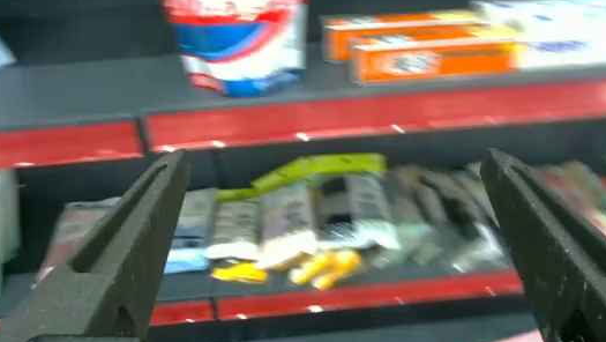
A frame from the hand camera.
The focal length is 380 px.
The nearer to the camera, of the spot at (80, 148) and the spot at (38, 261), is the spot at (80, 148).
Going straight from the spot at (281, 337) to the spot at (179, 272) covers 41.8 cm.
The photo places the spot at (127, 21) at a depth of 63.4 cm.
Looking through the camera, the spot at (281, 337) is about 102.9 cm away.
When the spot at (233, 108) and the spot at (179, 272) are compared by distance to the camera, the closer is the spot at (233, 108).
The camera depth at the spot at (444, 227) is 74.4 cm.
